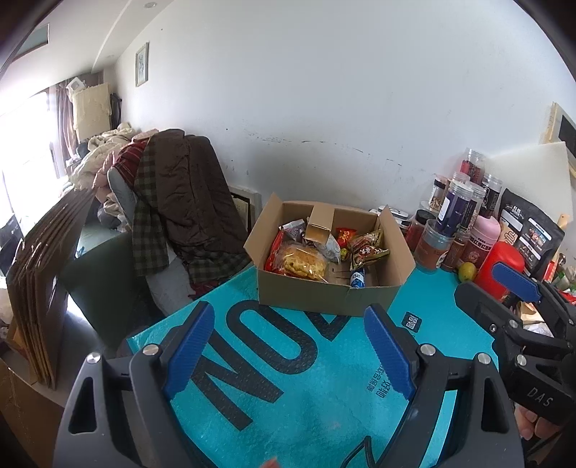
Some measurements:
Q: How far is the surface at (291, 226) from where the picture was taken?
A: 50 centimetres
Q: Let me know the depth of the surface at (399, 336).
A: 8 centimetres
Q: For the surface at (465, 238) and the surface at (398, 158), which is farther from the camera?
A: the surface at (398, 158)
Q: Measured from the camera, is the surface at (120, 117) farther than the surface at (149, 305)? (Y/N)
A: Y
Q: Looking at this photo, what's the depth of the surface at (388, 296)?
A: 32 centimetres
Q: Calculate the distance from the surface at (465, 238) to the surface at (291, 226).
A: 43 centimetres
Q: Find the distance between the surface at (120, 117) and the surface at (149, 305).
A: 236 centimetres
